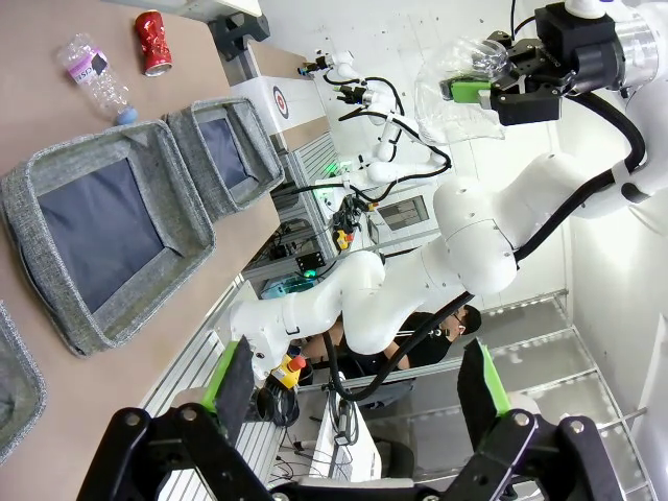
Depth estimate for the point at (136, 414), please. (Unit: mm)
93
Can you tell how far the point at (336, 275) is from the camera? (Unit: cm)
90.0
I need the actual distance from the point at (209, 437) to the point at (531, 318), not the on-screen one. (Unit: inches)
157.5
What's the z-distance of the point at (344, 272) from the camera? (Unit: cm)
89.0
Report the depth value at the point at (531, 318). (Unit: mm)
3498
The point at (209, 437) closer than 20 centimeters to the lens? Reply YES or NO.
YES
